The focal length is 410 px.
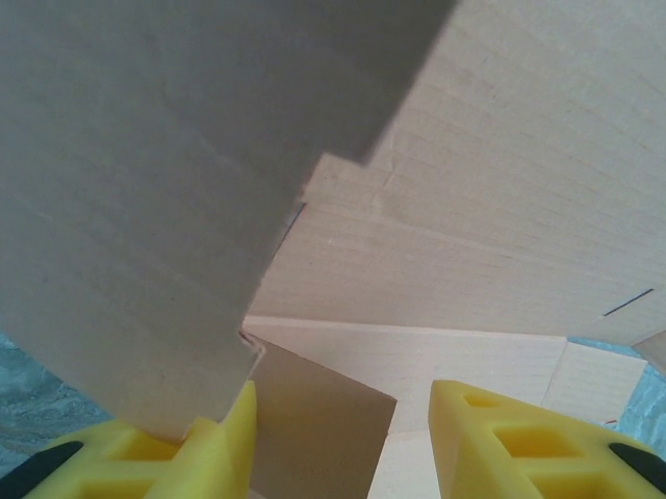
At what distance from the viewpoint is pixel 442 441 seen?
8.3cm

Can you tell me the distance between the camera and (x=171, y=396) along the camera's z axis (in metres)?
0.070

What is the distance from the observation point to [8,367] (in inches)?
5.99

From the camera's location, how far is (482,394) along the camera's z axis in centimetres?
8.1

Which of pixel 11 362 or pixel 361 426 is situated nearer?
pixel 361 426

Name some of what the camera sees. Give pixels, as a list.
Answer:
- box (468, 208)

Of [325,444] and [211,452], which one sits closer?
[211,452]

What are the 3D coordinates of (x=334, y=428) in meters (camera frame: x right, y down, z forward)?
(-0.001, 0.037, 0.085)

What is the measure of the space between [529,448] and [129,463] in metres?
0.065

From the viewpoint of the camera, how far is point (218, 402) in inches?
2.80

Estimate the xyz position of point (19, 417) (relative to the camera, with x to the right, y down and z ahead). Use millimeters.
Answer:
(-115, 61, 146)

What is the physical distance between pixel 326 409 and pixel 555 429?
0.043m

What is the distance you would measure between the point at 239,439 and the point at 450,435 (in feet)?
0.133

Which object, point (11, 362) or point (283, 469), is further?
point (11, 362)

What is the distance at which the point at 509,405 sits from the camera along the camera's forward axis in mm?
76

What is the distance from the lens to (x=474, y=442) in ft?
0.213

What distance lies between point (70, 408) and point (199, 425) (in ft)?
0.384

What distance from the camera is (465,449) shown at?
0.069 metres
